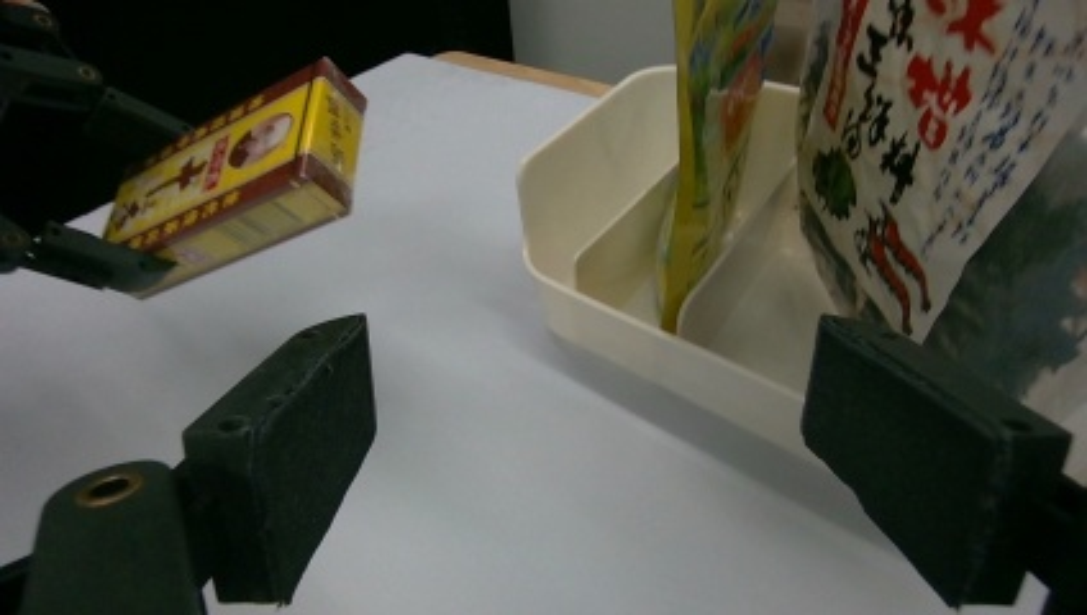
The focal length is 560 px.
Q1. Which side of the image has the box at (249, 180) in it, right or left?
A1. left

Q2. With the camera turning leftward, would whatever is at the centre of the current view leave the shot later or earlier than the box at (249, 180)?
A2. earlier

